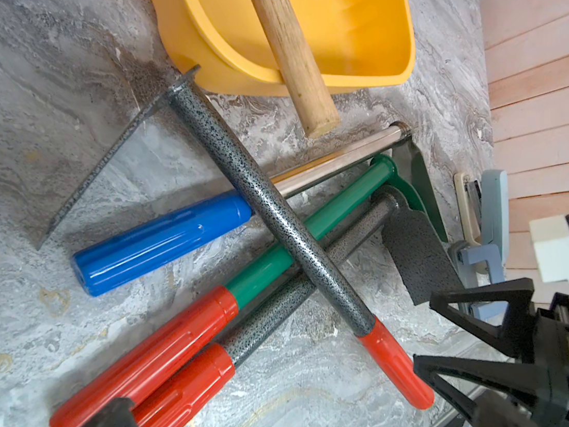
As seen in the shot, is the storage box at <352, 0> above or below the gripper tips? Above
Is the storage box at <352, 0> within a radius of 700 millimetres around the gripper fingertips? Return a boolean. True
